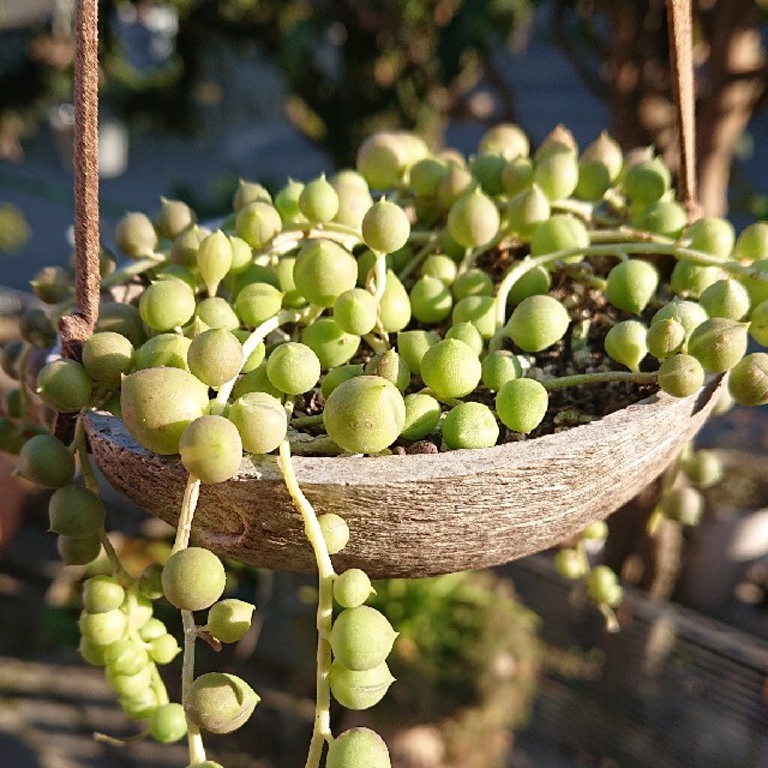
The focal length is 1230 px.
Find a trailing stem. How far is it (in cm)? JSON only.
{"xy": [190, 619], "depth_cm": 20.5}
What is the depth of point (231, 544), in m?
0.225
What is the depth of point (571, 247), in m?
0.266
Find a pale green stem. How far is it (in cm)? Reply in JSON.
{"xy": [322, 611], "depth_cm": 20.4}
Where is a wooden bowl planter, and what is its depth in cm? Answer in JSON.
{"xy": [419, 493], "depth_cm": 20.9}
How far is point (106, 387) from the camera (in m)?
0.235
